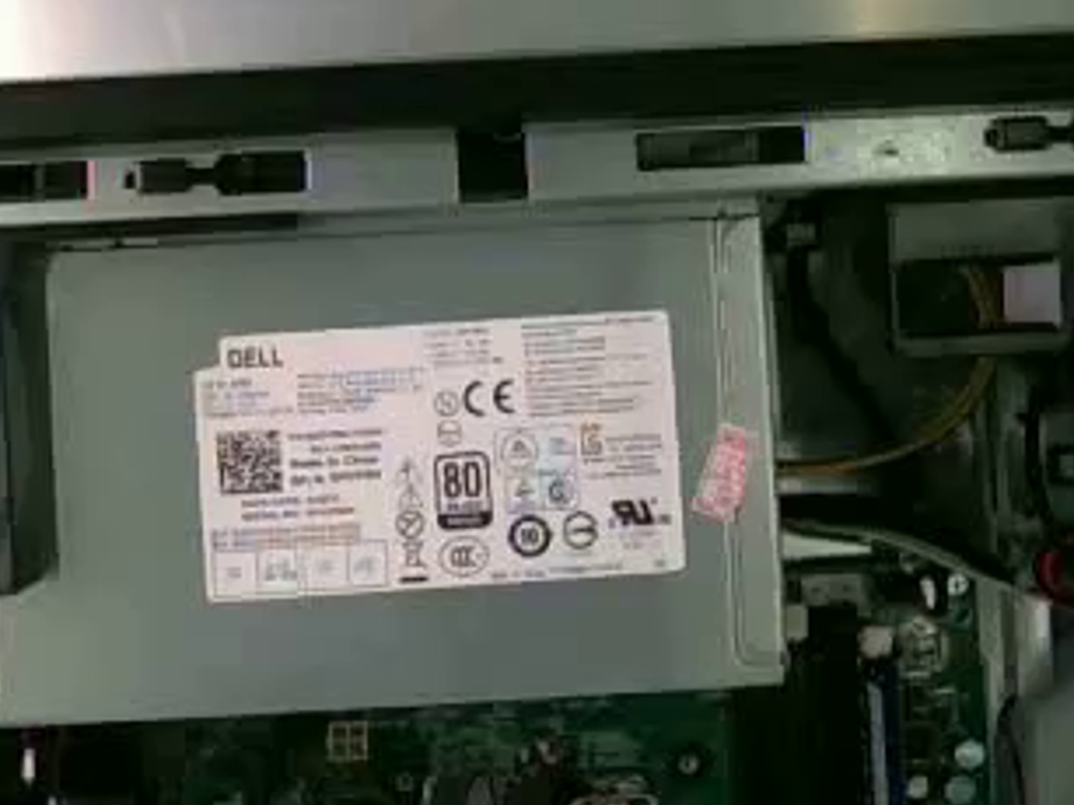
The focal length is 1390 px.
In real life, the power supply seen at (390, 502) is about 0.115 metres long.
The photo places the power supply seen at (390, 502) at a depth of 0.223 metres.
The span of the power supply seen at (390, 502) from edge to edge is 0.077 metres.
